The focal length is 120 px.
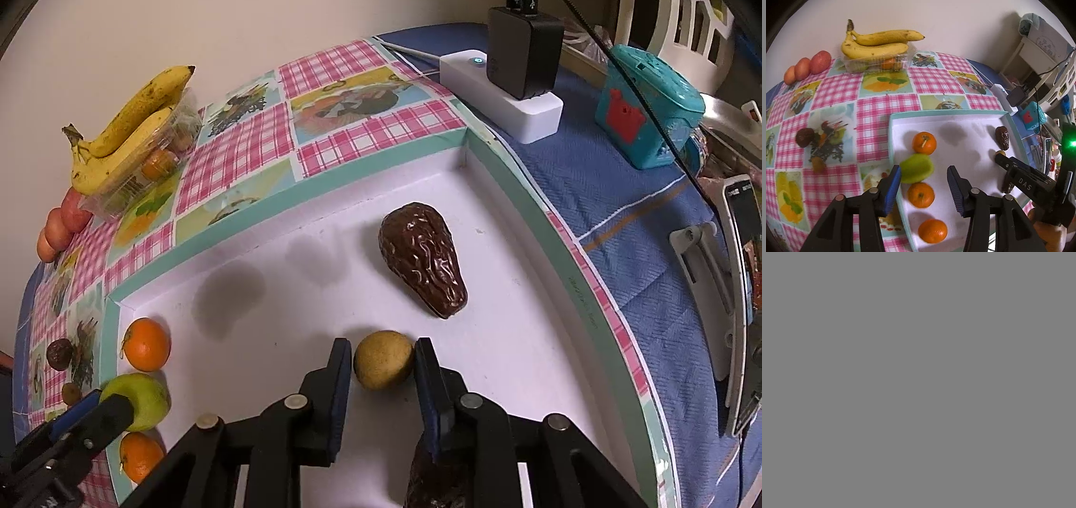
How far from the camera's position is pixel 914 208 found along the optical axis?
0.151m

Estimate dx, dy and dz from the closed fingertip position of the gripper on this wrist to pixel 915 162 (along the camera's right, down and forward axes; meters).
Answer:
(-0.009, -0.001, 0.017)

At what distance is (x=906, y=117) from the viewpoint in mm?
195

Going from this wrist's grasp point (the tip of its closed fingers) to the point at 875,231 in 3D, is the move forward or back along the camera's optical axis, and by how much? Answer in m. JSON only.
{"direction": "back", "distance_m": 0.091}

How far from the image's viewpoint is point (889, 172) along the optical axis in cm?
17.0

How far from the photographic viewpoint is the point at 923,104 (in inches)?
9.12

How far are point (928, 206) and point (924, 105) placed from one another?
0.179m

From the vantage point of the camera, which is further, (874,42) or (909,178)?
(874,42)

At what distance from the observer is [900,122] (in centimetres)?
19.9

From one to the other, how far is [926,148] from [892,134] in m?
0.064

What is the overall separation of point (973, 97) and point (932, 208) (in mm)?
266

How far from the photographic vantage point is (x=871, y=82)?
23.5 centimetres

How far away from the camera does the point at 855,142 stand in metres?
0.177

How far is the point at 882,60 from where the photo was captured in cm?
22.7

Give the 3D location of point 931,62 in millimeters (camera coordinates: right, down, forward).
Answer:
(27, -242, 334)

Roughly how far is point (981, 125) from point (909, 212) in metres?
0.227

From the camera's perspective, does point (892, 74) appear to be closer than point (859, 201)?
No

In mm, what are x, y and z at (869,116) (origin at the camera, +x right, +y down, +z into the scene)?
(-97, -35, 200)

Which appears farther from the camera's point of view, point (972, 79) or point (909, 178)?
point (972, 79)

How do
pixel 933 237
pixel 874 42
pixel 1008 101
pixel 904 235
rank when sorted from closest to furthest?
pixel 933 237
pixel 904 235
pixel 874 42
pixel 1008 101

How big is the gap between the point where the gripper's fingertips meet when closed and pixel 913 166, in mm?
19

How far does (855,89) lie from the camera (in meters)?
0.216

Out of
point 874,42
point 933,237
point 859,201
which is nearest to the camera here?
point 859,201

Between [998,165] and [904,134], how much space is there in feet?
0.665

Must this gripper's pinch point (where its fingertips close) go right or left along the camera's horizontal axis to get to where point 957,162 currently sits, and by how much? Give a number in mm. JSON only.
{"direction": "right", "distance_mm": 59}

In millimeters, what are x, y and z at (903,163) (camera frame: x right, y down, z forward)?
(-25, 35, 147)

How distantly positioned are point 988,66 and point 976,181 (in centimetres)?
57.0
